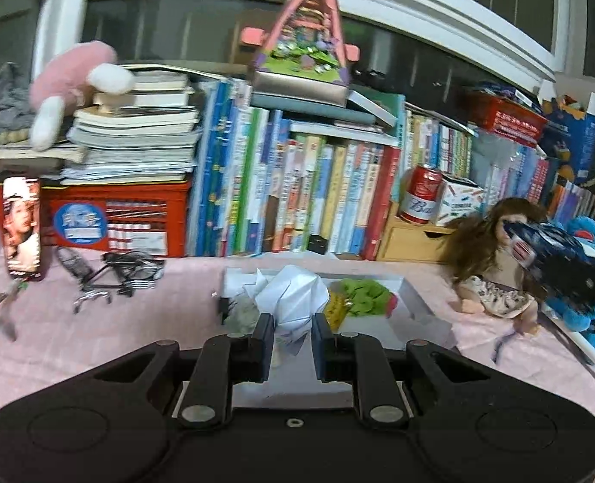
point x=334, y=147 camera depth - 55.8 centimeters
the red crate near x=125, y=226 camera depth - 46.4 centimeters
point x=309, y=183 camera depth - 56.7 centimeters
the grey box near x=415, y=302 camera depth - 47.7 centimeters
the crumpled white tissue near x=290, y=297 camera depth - 15.8 centimeters
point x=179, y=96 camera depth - 42.6 centimeters
